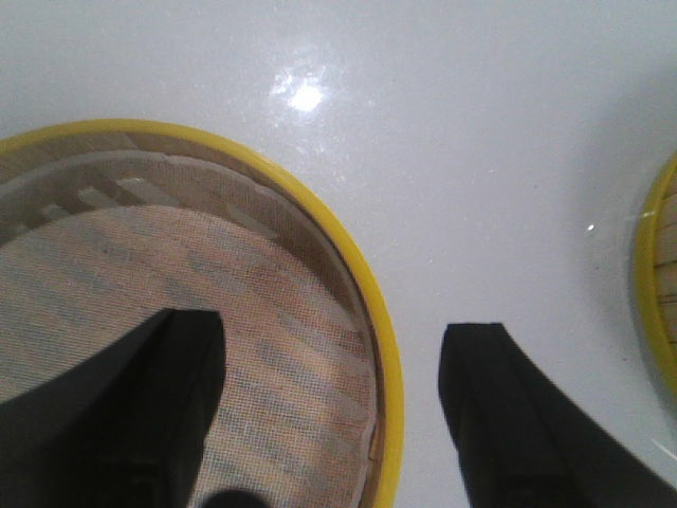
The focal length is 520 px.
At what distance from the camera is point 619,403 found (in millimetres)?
252

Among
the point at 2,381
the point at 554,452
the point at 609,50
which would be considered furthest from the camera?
the point at 609,50

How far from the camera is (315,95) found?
0.946 ft

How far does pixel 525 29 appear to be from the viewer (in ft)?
0.995

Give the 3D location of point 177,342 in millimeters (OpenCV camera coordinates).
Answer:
(-31, 22, 101)

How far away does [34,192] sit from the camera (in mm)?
239

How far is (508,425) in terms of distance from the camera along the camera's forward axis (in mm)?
80

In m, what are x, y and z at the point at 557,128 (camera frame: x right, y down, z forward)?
(0.120, -0.056, 0.288)

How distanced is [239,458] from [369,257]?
0.364 feet

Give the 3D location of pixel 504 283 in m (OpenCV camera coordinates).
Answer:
(0.084, 0.027, 0.265)

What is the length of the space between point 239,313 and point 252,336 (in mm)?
12

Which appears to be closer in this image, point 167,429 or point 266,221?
point 167,429

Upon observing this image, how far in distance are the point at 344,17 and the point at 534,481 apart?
11.05 inches

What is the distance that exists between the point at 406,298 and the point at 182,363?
178mm

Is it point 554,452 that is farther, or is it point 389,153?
point 389,153

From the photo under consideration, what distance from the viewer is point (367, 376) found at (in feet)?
0.789

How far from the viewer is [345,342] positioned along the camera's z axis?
0.807 ft

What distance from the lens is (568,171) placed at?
0.923ft

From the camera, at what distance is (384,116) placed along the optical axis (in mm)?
286

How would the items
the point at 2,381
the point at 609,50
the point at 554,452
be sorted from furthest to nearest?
the point at 609,50
the point at 2,381
the point at 554,452

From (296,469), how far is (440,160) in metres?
0.169

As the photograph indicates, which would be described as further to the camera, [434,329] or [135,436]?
[434,329]

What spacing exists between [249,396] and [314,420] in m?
0.032
